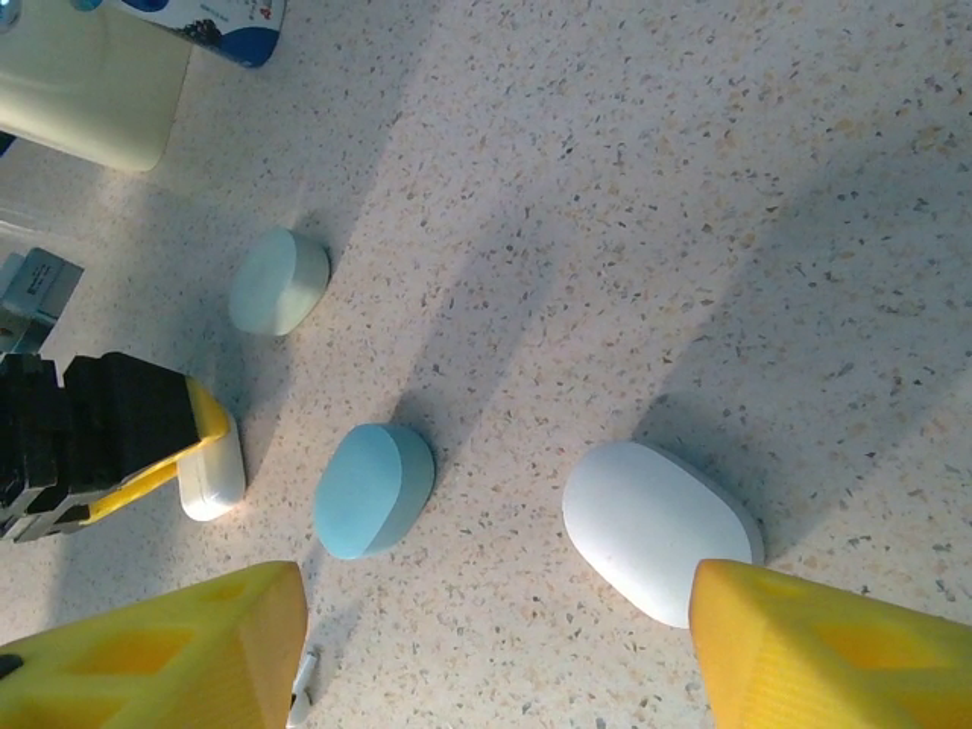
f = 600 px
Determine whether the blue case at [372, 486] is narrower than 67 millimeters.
Yes
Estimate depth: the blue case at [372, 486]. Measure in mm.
233 millimeters
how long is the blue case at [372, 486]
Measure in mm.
62 millimeters
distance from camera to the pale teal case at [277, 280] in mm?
286 millimeters
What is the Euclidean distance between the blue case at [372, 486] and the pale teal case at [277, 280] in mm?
118 millimeters
